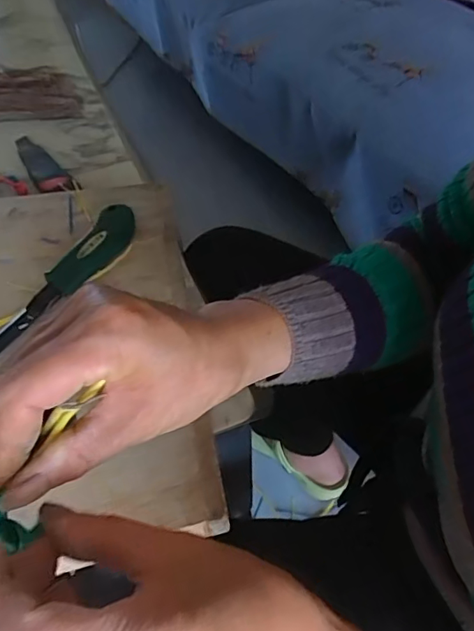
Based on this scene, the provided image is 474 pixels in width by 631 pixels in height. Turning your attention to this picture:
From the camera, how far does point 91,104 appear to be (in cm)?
76.3

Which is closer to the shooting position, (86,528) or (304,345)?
(86,528)

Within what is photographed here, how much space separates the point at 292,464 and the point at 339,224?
1.623 feet

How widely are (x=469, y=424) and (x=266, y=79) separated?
0.98 meters

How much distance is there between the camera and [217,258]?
0.55 meters

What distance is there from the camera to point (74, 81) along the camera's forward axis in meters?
0.81

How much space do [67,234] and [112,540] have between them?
0.38 meters

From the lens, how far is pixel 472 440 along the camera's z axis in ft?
0.72

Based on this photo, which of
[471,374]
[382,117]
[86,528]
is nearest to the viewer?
[86,528]

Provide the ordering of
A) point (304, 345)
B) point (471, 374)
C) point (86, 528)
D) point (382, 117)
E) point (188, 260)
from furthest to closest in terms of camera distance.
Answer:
point (382, 117), point (188, 260), point (304, 345), point (471, 374), point (86, 528)

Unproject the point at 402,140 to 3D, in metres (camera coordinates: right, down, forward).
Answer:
(0.273, -0.282, 0.788)

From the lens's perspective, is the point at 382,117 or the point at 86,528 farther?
the point at 382,117

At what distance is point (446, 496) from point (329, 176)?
0.84 metres

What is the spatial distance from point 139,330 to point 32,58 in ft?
2.82

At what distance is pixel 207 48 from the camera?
3.923 feet

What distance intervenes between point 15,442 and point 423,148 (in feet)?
2.52

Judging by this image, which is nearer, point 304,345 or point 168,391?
point 168,391

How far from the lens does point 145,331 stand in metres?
0.20

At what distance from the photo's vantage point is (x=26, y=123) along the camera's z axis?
719 mm

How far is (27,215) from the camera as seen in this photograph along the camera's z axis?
0.54 m

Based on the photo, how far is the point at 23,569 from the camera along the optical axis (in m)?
0.17

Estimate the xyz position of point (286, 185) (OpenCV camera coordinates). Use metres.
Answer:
(0.122, -0.297, 1.146)

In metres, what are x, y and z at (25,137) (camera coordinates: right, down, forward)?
(-0.275, -0.235, 0.702)
